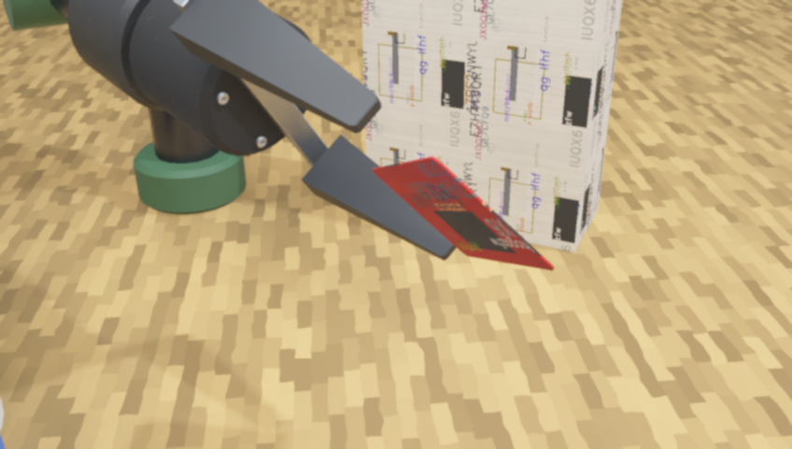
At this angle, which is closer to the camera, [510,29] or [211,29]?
[211,29]

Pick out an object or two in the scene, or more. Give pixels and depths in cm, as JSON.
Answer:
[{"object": "card", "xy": [459, 212], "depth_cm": 29.2}]

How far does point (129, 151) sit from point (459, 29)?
339mm

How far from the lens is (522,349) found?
46.8cm

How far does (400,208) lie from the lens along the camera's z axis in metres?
0.37

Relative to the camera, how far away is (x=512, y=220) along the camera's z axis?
571 mm

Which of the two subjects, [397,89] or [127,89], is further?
[397,89]

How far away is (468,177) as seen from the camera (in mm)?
571

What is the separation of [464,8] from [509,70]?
0.155 ft

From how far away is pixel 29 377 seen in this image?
1.479ft

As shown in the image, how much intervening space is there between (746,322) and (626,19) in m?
0.69

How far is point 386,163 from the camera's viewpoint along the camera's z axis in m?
0.59

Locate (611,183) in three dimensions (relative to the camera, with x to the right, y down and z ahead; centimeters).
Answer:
(16.8, -3.2, 65.6)

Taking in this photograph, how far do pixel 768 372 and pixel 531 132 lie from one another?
0.20 m

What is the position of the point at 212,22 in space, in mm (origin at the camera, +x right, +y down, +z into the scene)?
(-65, -71, 297)

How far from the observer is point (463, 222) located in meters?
0.30

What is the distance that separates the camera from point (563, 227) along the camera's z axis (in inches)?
21.90

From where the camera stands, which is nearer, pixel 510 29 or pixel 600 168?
pixel 510 29
